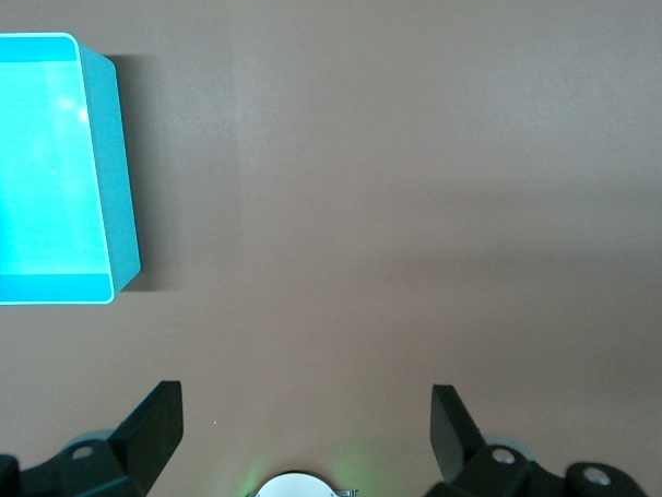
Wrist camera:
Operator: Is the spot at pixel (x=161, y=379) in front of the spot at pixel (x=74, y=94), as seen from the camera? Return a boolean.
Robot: false
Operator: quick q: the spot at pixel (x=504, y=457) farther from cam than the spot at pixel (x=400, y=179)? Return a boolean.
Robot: false
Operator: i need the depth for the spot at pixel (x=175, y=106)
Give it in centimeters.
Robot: By my estimate, the spot at pixel (x=175, y=106) is 58.0 cm from the camera.
